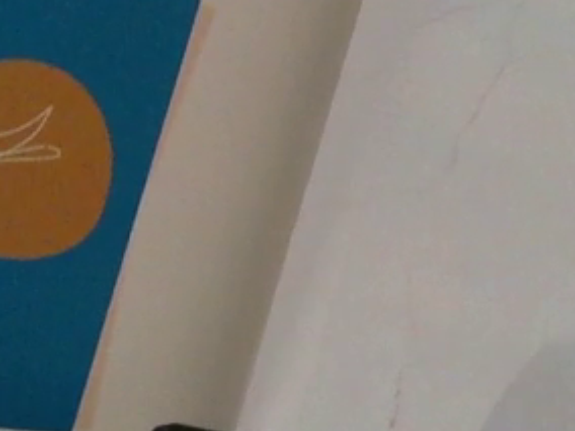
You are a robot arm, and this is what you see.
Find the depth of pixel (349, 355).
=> around 25.8 inches
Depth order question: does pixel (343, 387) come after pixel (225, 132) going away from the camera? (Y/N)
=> N
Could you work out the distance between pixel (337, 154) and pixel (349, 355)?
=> around 7.6 inches
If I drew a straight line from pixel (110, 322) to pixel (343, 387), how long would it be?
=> around 9.1 inches
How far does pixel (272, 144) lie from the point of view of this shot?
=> around 32.0 inches
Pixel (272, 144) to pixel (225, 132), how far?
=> around 2.1 inches
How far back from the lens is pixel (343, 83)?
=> around 30.3 inches
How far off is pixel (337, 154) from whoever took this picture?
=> around 29.3 inches
